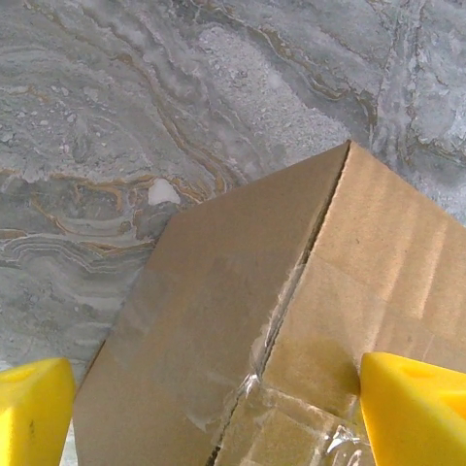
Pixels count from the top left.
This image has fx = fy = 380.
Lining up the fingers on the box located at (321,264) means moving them 1in right and 1in up.
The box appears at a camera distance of 4in.
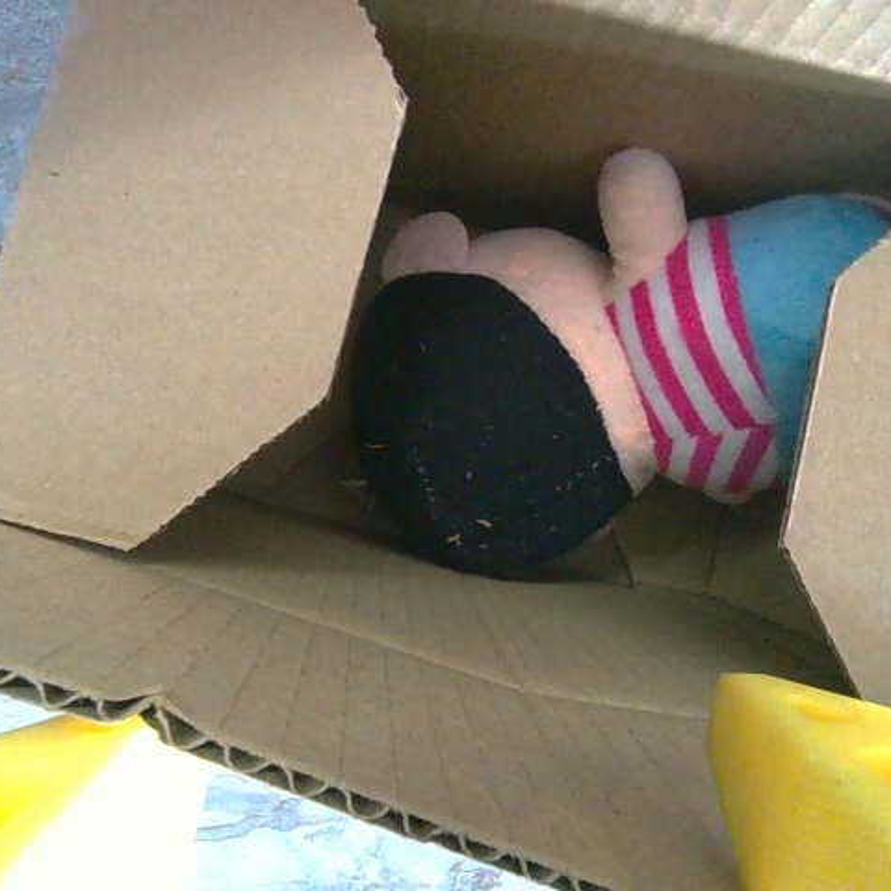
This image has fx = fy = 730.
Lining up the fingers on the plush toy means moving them 1in right and 0in up.
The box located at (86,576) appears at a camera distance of 5in.
